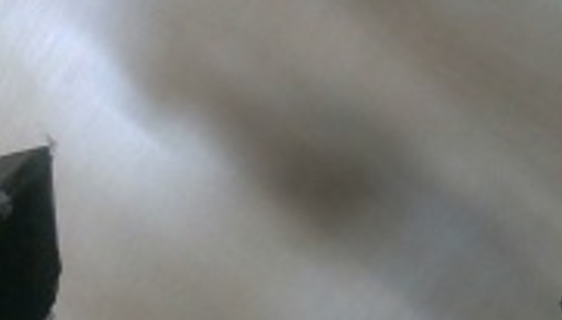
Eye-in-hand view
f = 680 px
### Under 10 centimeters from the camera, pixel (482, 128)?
No

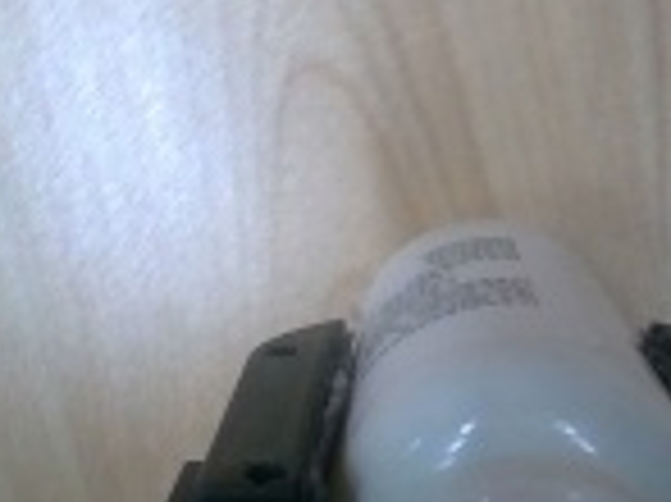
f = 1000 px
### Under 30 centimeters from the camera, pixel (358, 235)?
Yes

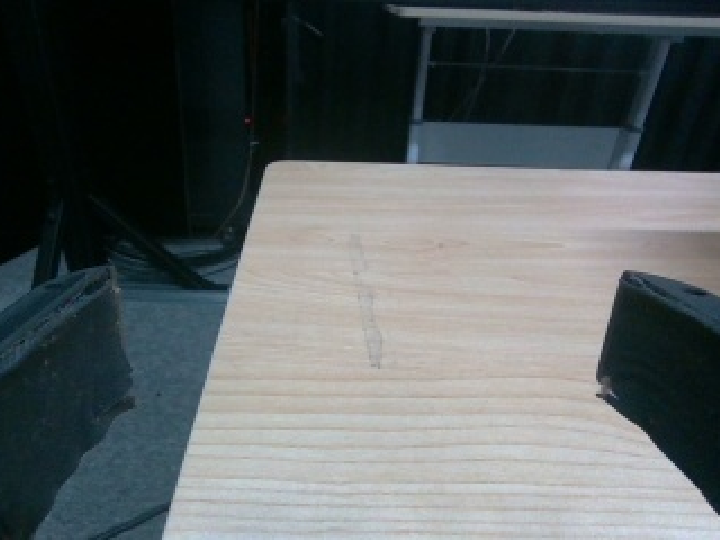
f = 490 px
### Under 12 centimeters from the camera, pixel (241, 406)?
No

